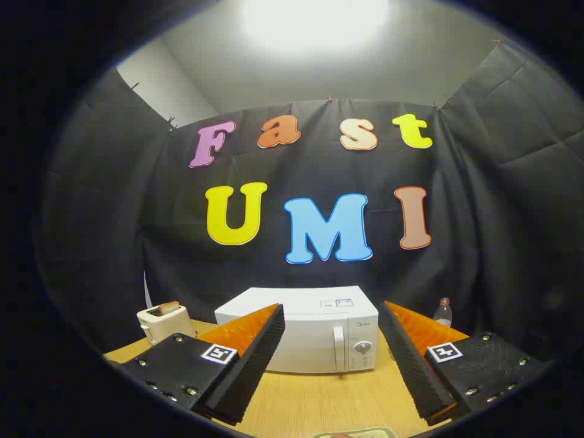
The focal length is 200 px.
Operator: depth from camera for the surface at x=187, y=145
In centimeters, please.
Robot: 99.1 centimeters
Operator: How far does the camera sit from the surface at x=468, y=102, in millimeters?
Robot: 517 millimeters
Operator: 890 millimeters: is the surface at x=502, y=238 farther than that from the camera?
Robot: no
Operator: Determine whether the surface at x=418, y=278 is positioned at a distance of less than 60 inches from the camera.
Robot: yes
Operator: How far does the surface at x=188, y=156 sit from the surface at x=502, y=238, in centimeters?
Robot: 155.8 centimeters
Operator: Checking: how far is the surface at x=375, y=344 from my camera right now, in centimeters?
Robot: 33.3 centimeters
